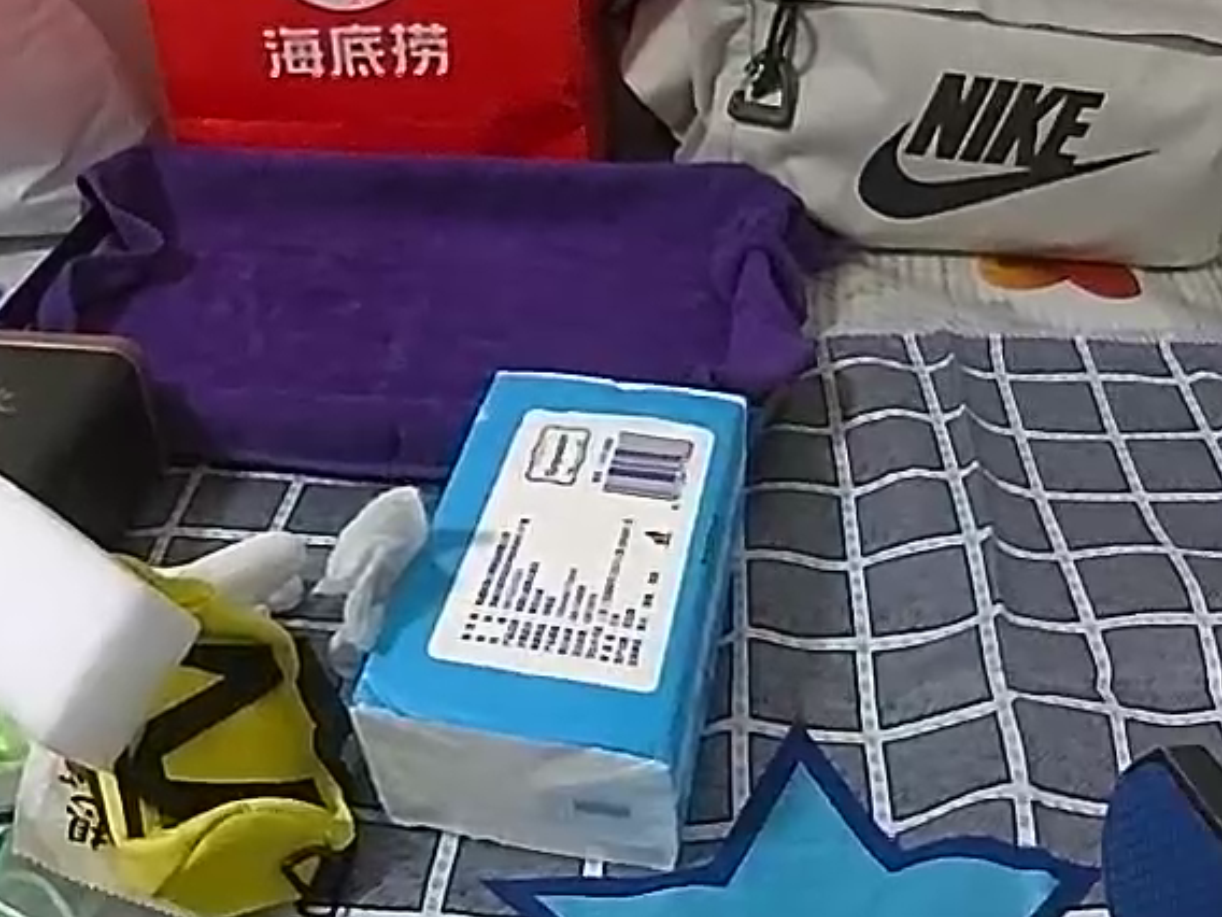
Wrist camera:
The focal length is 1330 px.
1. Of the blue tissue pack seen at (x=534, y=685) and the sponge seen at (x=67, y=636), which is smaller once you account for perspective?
sponge
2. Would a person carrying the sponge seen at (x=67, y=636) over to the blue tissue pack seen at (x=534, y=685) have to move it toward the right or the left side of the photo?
right
